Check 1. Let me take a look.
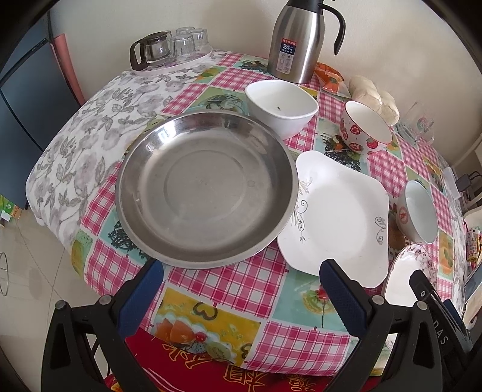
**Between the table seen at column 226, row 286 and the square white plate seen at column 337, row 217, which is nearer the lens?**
the table

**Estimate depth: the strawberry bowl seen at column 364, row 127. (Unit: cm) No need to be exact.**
approx. 30 cm

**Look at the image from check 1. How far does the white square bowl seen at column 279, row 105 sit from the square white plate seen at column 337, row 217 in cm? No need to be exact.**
approx. 23 cm

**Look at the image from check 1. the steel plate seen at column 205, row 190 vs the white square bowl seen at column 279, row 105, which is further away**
the white square bowl

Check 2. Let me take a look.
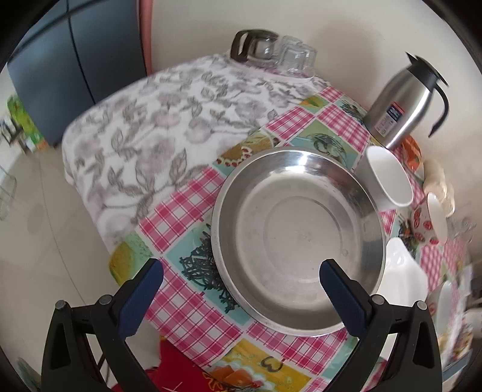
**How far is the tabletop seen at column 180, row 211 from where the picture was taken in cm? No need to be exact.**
approx. 21 cm

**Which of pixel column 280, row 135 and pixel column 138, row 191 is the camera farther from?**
pixel column 280, row 135

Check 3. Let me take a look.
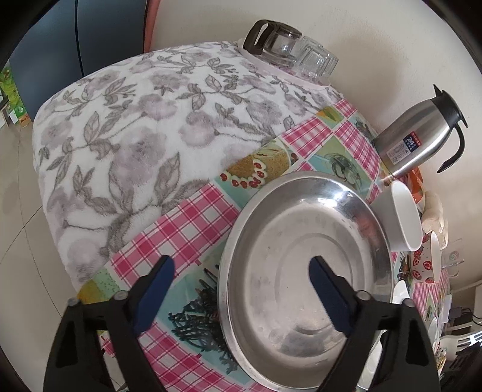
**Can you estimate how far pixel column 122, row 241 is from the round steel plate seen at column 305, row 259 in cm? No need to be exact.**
approx. 18 cm

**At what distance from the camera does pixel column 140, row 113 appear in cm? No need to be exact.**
approx. 19 cm

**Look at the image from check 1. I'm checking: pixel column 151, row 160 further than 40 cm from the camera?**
no

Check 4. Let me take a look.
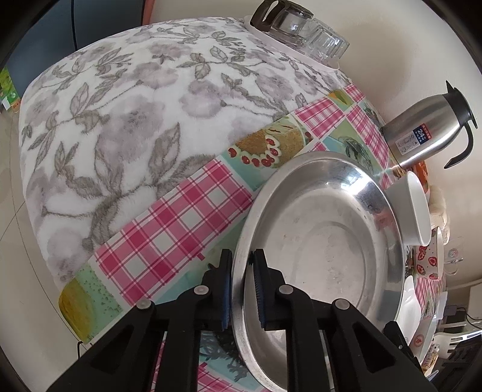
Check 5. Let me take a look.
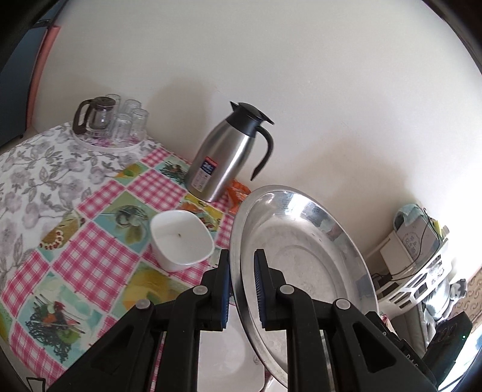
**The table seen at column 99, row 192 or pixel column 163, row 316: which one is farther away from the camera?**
the table seen at column 99, row 192

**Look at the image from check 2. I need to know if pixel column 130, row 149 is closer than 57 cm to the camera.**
yes

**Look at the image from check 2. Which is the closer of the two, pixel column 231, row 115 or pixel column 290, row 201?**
pixel column 290, row 201

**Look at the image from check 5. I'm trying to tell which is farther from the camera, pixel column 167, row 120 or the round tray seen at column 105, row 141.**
pixel column 167, row 120

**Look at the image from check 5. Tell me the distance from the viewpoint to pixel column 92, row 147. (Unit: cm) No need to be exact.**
approx. 37 cm

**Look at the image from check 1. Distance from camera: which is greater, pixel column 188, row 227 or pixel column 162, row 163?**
pixel column 162, row 163

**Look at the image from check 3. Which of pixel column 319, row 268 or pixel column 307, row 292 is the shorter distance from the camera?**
pixel column 319, row 268

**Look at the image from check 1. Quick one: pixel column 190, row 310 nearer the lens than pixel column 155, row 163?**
yes

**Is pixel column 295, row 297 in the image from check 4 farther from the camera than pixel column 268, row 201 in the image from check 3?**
no

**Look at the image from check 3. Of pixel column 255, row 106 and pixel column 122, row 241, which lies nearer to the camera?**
pixel column 122, row 241

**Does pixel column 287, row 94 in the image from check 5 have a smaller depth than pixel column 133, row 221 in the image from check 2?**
no

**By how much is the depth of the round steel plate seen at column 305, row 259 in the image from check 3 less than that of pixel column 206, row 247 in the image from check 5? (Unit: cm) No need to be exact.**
15 cm

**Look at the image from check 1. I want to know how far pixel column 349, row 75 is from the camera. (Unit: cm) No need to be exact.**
approx. 41 cm

